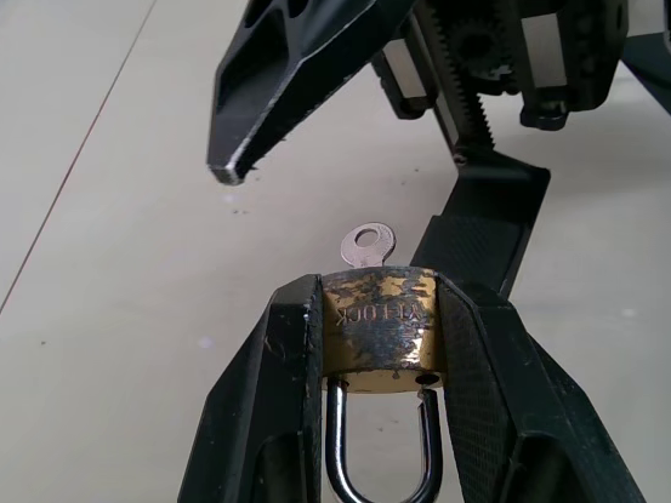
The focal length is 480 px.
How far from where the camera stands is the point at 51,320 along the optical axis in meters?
0.209

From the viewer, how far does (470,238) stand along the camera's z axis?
0.124 m

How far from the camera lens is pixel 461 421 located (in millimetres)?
78

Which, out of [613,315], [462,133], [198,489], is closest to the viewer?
[198,489]

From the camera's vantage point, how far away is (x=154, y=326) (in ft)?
0.682

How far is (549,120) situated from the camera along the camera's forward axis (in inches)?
4.68

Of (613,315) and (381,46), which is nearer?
(381,46)

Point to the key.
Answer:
(369, 247)

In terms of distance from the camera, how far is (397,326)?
3.43 inches

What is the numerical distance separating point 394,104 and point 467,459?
9.5cm

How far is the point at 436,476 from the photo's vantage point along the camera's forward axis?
72 mm

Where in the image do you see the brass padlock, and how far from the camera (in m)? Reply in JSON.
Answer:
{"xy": [381, 325], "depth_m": 0.087}

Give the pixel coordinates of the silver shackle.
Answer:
(381, 483)

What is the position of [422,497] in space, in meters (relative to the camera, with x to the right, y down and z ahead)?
(0.013, 0.037, 0.071)

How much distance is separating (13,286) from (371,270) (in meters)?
0.203

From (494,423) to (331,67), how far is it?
0.180 ft

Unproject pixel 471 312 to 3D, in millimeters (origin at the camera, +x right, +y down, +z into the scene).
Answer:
(22, 10, 77)

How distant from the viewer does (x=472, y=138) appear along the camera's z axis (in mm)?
132

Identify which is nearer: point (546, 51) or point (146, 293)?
point (546, 51)
